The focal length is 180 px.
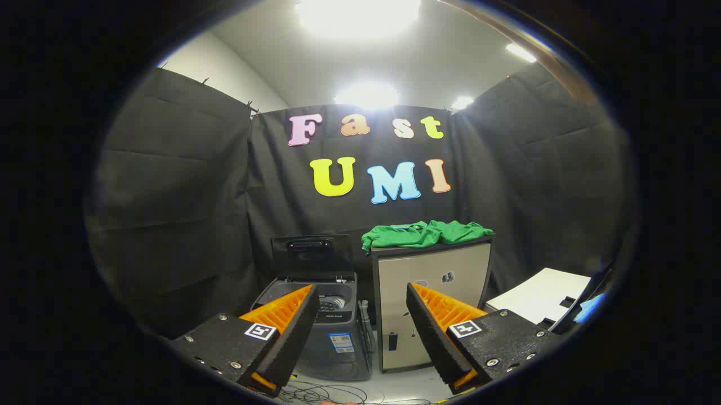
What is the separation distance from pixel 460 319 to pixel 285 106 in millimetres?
3098

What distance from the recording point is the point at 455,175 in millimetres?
1342

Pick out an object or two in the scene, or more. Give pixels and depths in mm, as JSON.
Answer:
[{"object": "washing machine", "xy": [332, 332], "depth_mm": 453}, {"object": "green clothes", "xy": [425, 234], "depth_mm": 487}, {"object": "cabinet", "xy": [461, 289], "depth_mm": 477}]

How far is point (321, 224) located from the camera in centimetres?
121.0

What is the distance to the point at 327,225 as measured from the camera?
1.218 m

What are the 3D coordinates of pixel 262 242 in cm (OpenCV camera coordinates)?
(-67.7, 24.7, 106.3)

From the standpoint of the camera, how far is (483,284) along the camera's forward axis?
1.563ft

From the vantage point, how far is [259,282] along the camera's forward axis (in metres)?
1.009

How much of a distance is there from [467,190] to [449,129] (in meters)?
0.673

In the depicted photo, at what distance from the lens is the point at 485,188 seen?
1.133 meters

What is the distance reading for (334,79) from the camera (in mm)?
1924

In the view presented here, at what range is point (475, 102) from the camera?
1.090m

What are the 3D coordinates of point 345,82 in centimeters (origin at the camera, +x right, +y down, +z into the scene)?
(-29.1, -210.6, 202.2)

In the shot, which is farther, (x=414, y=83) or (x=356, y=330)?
(x=414, y=83)

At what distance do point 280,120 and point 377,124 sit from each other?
78.0cm

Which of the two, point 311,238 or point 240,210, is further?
point 240,210

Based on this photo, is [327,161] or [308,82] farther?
[308,82]

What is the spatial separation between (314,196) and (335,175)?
0.745ft
